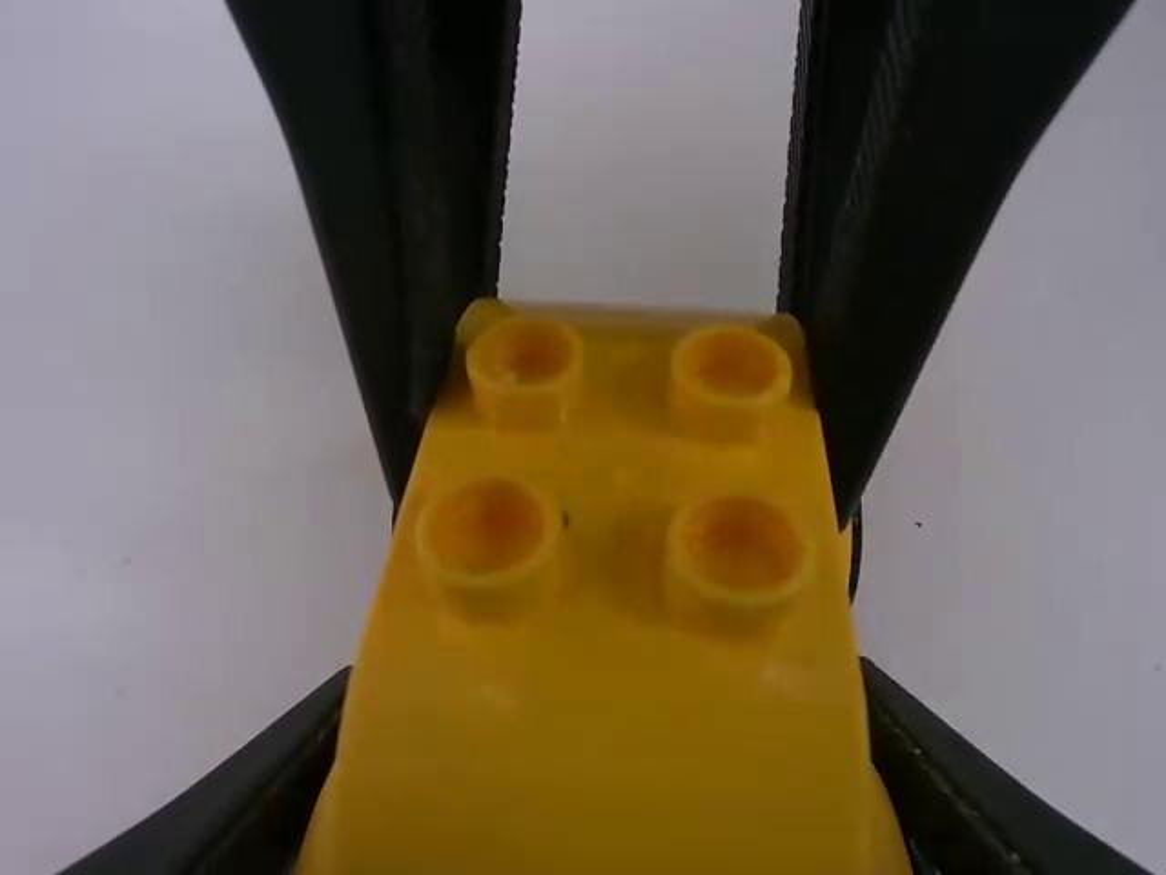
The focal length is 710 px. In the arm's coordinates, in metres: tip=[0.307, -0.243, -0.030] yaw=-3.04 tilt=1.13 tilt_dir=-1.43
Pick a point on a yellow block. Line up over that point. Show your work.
Yellow block: pixel (605, 682)
Where the gripper would land: (602, 702)
Offset right in the picture ~ 0.004 m
Offset up in the picture ~ -0.013 m, after correcting for the viewing angle (in raw pixels, the point is above the landing spot)
Picture right, in the arm's axes = (cos(yaw), sin(yaw)) = (cos(-3.04), sin(-3.04)) = (-0.995, -0.101)
Picture up, in the arm's axes = (-sin(yaw), cos(yaw)) = (0.101, -0.995)
Move = offset right * picture right + offset up * picture up = 0.004 * (-0.995, -0.101) + (-0.013) * (0.101, -0.995) = (-0.005, 0.013) m
Goal = tip + move = (0.307, -0.243) + (-0.005, 0.013) = (0.302, -0.230) m
Distance to move = sqrt((-0.005)**2 + 0.013**2) = 0.014 m
Lined up to begin with (within 0.02 m)? 0.014 < 0.02, so yes
